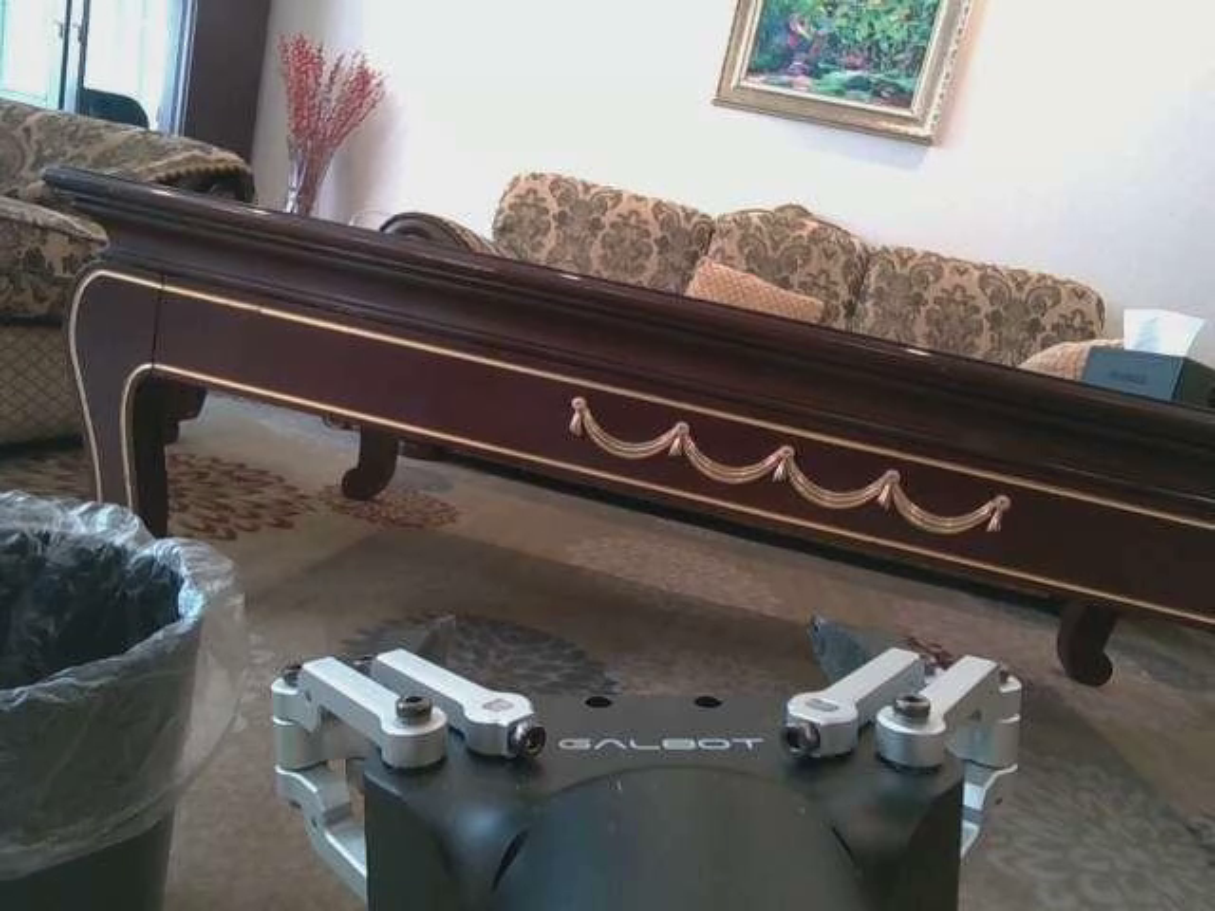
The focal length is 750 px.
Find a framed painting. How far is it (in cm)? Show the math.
Pixel: (862, 65)
Opposite edges: (734, 32), (952, 72)
Span in the image = √((952 − 734)² + (72 − 32)²) = 222 px
True span ≈ 79.0 cm
Distance = focal length × true span ÷ span in the image = 750 × 79.0 ÷ 222 = 266.9 cm
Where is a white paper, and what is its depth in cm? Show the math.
Pixel: (1153, 331)
Opposite edges: (1124, 327), (1194, 336)
Span in the image = √((1194 − 1124)² + (336 − 327)²) = 71 px
True span ≈ 9.7 cm
Distance = focal length × true span ÷ span in the image = 750 × 9.7 ÷ 71 = 102.5 cm
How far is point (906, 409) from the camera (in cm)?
74.3
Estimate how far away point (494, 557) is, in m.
1.444
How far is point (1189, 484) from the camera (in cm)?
71.6
